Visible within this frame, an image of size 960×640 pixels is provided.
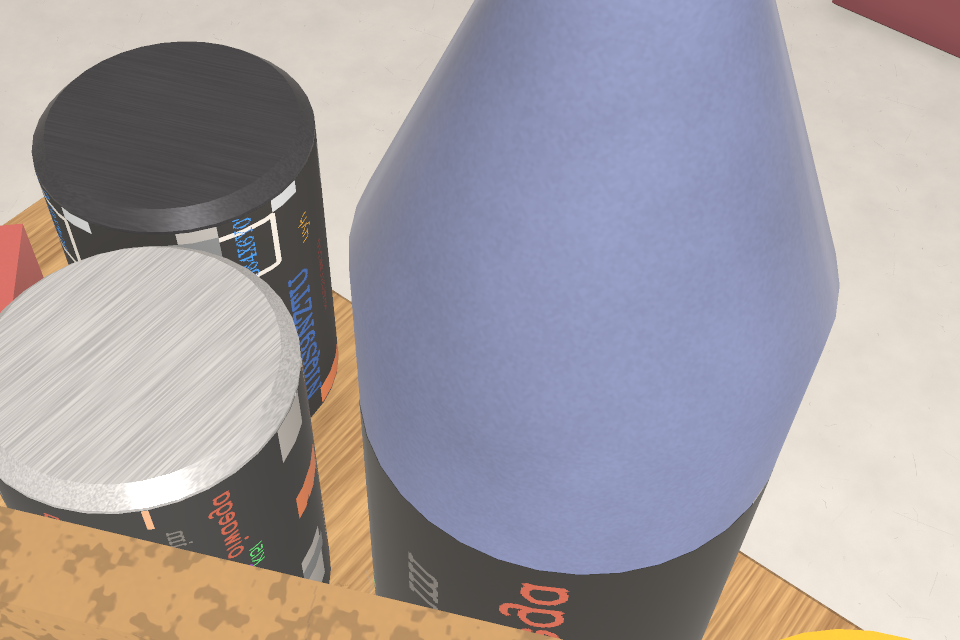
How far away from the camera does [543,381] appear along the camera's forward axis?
6.15 inches

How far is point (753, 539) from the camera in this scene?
3.448 feet

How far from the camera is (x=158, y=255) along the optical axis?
0.28 m

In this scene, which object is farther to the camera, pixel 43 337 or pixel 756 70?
pixel 43 337

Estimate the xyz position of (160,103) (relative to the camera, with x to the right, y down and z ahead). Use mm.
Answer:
(-85, -58, 315)

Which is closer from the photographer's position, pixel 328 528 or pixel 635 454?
pixel 635 454

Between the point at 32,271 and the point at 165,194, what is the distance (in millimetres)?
130

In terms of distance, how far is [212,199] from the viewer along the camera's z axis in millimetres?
293

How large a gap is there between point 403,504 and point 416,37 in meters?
1.35

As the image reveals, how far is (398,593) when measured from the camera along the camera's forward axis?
22.9 cm

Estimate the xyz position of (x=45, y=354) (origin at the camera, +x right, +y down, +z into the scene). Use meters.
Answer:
(-0.096, 0.008, 0.261)

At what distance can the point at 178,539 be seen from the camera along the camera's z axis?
0.838ft

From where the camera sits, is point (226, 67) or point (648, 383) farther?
point (226, 67)

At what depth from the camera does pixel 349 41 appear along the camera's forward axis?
1477mm

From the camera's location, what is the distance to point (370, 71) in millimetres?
1442

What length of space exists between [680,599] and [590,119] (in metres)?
0.10

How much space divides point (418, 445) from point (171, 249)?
12.7 cm
